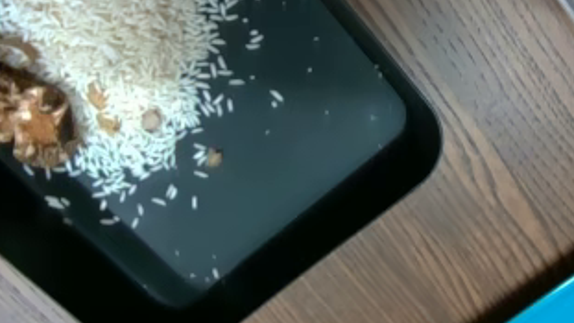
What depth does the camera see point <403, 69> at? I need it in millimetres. 280 mm
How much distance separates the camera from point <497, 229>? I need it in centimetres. 30.4 cm
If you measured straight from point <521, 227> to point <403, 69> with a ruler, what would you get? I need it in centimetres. 10.6 cm
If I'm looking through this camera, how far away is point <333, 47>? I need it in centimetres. 27.8 cm
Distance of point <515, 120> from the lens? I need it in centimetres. 28.4 cm
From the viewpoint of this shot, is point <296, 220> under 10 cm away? no
